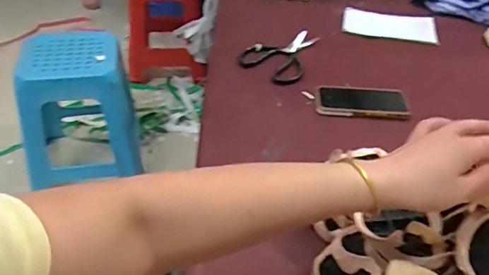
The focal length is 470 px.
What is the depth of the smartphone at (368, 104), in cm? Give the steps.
Edges: (314, 100), (407, 106)
True size parallel to the image plane ≈ 17.1 cm
Size in pixels = sqrt((407 - 314)^2 + (106 - 100)^2) = 93 px
Distance = focal length * true size / size in pixels = 470 * 17.1 / 93 = 86.4 cm
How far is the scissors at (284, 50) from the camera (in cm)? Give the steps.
Edges: (237, 60), (319, 38)
True size parallel to the image plane ≈ 18.1 cm
Size in pixels = sqrt((319 - 237)^2 + (60 - 38)^2) = 85 px
Distance = focal length * true size / size in pixels = 470 * 18.1 / 85 = 100.1 cm
